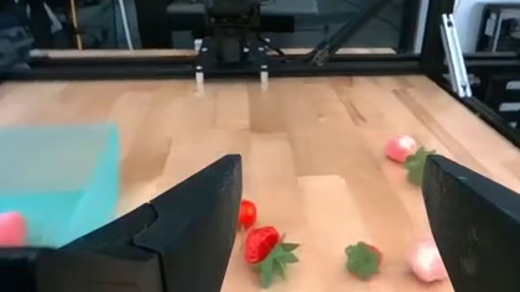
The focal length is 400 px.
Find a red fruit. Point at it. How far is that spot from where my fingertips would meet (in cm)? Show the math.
Where the fingertips would meet: pixel (335, 173), depth ≈ 11.0 cm
Red fruit: pixel (263, 236), depth ≈ 29.6 cm
Ahead = object depth − fingertip depth = 29.6 − 11.0 = 18.6 cm
Right of the fingertips ≈ -3.6 cm
Down from the fingertips ≈ 8.0 cm
Straight-line distance = √(ahead² + right² + down²) = √(18.6² + (-3.6)² + 8.0²) = 20.6 cm
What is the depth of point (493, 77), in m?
0.75
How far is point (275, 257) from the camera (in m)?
0.29
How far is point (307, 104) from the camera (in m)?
0.59
